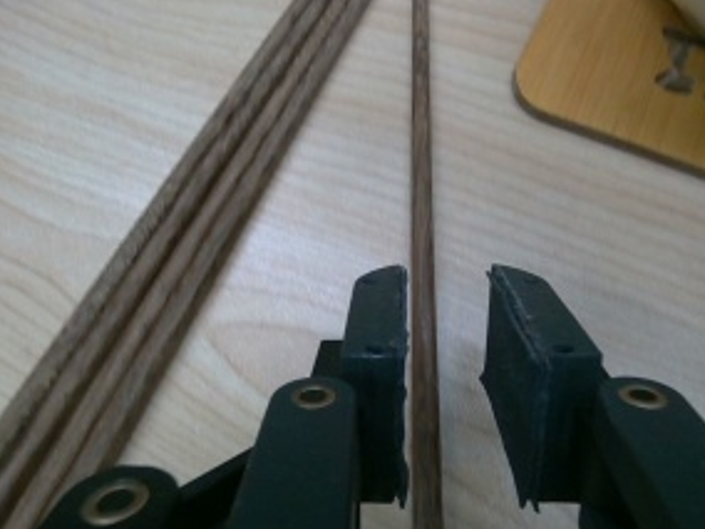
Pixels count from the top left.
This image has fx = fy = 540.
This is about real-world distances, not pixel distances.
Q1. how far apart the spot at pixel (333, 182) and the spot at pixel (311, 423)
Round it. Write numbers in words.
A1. Nine centimetres

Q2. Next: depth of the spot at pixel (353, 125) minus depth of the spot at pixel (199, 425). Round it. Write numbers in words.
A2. Three centimetres

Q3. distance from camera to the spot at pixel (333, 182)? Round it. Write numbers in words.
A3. Fifteen centimetres

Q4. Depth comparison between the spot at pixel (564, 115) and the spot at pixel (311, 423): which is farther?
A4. The spot at pixel (564, 115)

